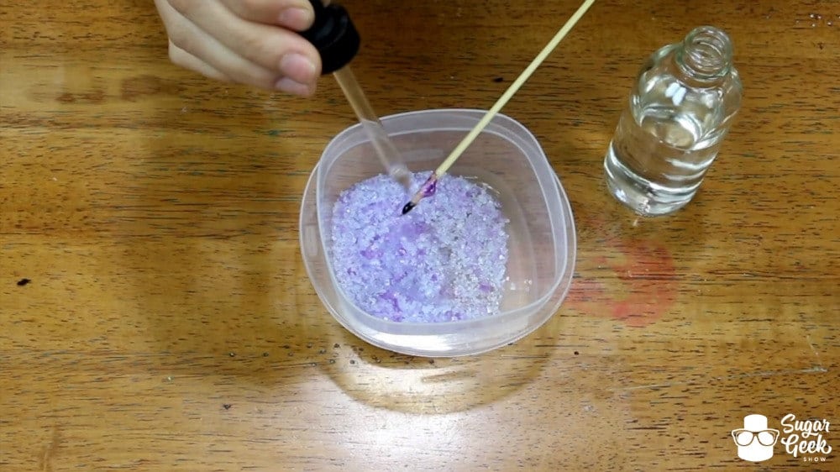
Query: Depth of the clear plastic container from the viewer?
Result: 511 mm
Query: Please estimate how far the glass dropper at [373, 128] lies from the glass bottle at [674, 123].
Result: 134 mm
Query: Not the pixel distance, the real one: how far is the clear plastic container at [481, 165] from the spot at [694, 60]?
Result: 108 mm
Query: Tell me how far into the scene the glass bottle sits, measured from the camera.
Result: 485 mm
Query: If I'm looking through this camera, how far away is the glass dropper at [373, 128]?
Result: 457 mm
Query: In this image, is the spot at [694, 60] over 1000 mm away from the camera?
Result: Nope
